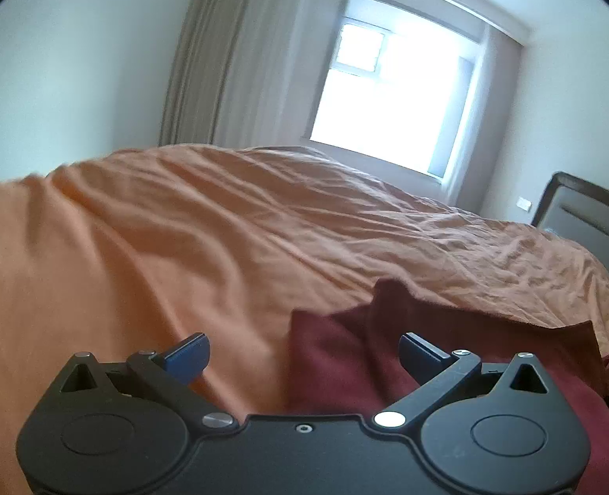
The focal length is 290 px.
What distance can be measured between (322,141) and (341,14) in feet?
4.360

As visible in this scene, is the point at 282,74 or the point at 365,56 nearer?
the point at 282,74

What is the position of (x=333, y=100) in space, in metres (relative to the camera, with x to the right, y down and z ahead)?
(0.318, -1.642, 2.975)

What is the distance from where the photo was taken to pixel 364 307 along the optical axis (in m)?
0.237

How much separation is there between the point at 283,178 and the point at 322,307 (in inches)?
13.82

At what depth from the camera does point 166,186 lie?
0.347 m

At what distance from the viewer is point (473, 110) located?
7.355ft

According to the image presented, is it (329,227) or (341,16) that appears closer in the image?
(329,227)

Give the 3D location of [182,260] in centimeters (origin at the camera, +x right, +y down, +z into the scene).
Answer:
(-11.2, 1.1, 25.3)

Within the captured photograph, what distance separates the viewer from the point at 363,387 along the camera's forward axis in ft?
0.497

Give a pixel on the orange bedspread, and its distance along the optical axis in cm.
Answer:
(183,230), 28.5 cm

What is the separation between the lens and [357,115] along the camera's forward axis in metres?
3.039

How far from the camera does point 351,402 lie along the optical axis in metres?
0.138

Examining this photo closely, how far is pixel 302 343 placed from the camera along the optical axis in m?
0.169

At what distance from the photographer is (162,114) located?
90.56 inches

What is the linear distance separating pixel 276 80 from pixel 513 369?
2693 mm

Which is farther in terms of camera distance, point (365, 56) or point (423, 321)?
point (365, 56)

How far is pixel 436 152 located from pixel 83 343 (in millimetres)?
3481

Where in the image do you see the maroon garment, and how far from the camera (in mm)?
(340, 359), 165 mm
